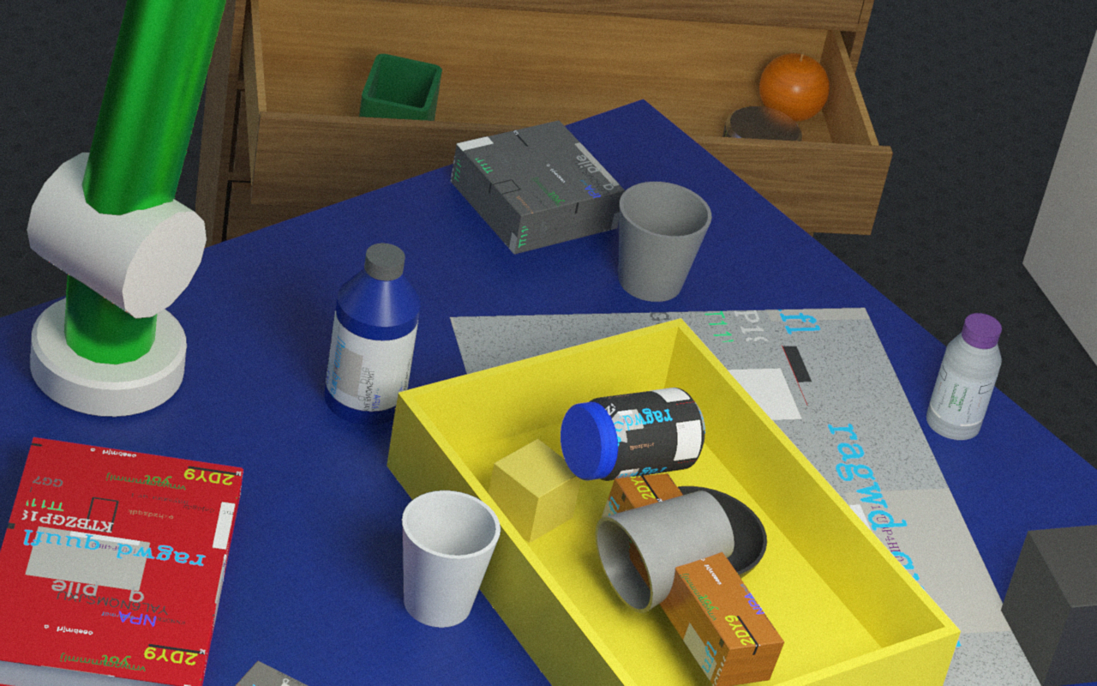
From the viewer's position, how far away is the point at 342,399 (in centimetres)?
231.9

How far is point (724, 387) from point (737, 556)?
0.144 m

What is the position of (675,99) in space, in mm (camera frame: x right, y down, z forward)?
(142, -273, 3302)

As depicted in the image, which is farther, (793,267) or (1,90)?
(1,90)

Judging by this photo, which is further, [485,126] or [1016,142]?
[1016,142]

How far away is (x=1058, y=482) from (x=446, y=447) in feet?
1.736

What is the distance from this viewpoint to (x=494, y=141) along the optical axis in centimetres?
257.9

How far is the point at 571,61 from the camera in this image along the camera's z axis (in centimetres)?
330.4

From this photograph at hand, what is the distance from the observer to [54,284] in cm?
349.3

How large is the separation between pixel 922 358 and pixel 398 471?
1.625 feet

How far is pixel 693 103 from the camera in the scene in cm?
330.1

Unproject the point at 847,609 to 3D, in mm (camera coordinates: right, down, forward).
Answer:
(227, 202, 2243)

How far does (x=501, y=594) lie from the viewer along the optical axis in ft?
7.132

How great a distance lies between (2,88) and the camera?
148.84 inches

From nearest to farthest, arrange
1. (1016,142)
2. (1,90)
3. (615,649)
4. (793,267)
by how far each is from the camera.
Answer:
(615,649) → (793,267) → (1,90) → (1016,142)

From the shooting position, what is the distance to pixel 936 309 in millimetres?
3716

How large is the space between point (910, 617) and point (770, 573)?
0.133 m
